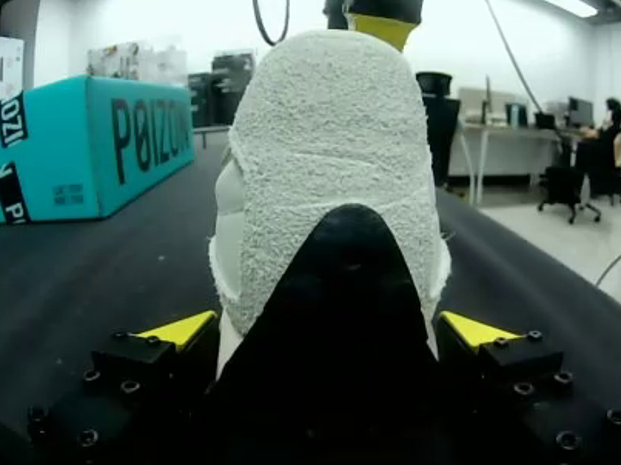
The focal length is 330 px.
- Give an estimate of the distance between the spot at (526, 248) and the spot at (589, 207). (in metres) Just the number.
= 3.1
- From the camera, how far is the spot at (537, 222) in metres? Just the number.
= 2.2
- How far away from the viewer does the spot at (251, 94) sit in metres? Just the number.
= 0.1
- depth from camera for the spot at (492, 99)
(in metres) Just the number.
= 2.9
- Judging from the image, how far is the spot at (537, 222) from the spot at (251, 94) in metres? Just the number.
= 2.9
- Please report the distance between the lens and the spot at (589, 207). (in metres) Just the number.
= 2.2
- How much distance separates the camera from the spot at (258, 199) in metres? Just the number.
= 0.1
